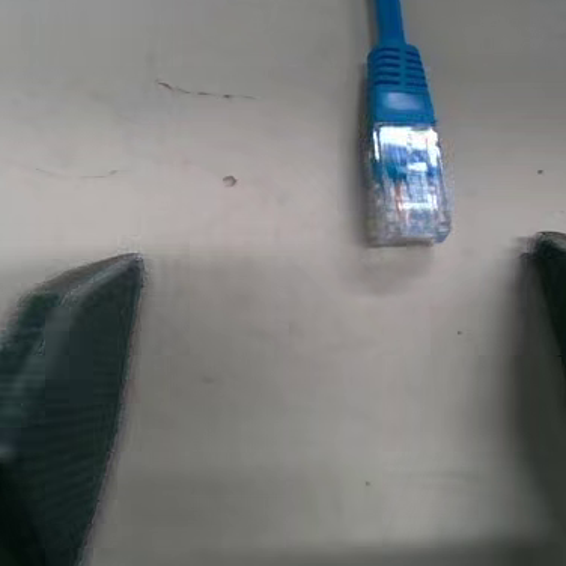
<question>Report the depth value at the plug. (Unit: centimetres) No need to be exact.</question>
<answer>approx. 10 centimeters</answer>
